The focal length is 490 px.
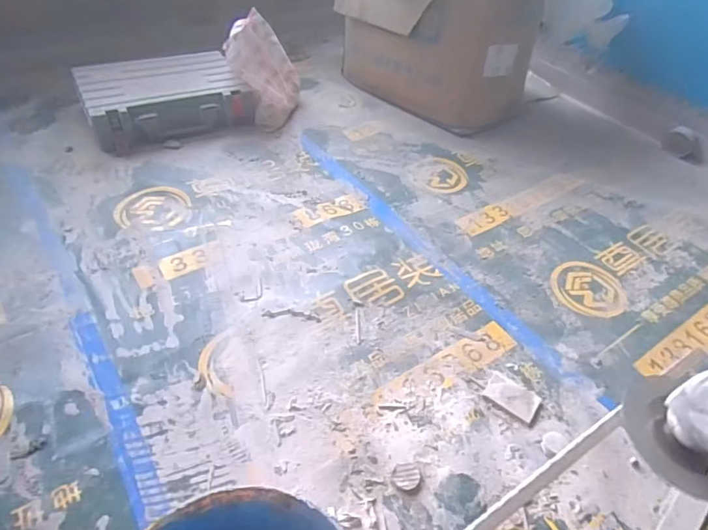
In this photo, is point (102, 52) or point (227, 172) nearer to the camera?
point (227, 172)

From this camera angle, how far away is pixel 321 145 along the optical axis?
1.38 m

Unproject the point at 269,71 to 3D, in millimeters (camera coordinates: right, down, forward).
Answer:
(-244, -561, 1410)

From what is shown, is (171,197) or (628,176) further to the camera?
(628,176)

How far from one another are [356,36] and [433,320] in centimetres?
103.7

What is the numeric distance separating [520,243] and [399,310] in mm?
376

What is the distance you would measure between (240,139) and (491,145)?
74.1 centimetres

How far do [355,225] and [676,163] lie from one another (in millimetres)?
1005

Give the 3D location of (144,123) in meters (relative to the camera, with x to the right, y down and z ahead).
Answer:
(-0.546, -0.369, 1.269)

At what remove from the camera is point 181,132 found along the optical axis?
4.338 feet

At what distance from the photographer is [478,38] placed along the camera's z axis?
1.30m

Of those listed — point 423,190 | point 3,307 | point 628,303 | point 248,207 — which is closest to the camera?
point 3,307

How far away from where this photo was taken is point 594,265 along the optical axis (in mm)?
1106

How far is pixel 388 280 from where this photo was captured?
1.02 meters

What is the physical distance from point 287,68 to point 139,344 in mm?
982

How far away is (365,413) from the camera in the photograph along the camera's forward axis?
2.647ft

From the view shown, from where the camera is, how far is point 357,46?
1.57 metres

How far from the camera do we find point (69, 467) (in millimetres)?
706

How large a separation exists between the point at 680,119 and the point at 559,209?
1.922 ft

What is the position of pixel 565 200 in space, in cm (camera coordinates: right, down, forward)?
(55.7, -17.1, 128.3)

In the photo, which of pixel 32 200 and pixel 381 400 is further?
pixel 32 200

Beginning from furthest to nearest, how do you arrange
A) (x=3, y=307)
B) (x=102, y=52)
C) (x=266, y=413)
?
(x=102, y=52) → (x=3, y=307) → (x=266, y=413)

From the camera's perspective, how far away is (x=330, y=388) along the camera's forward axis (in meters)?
0.83
